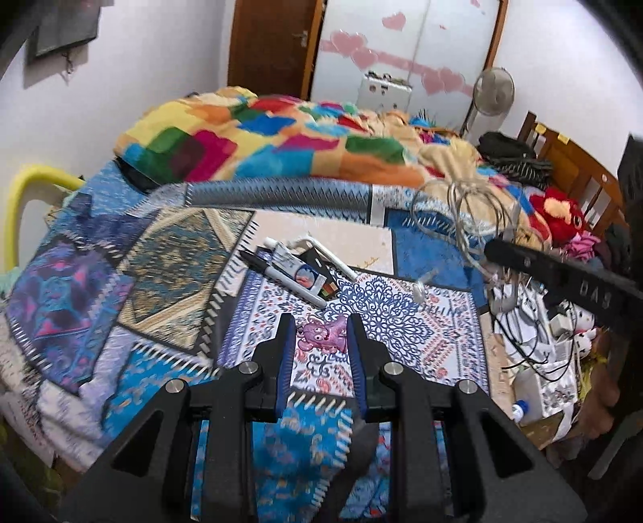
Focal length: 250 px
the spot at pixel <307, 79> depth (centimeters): 155.4
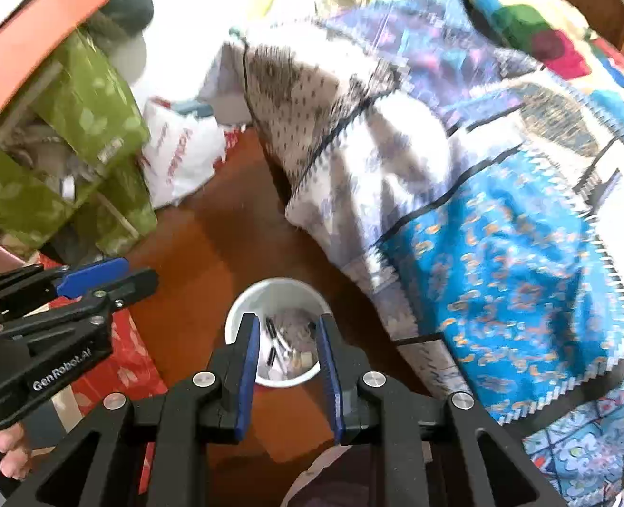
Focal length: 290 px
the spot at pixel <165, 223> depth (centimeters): 78.0
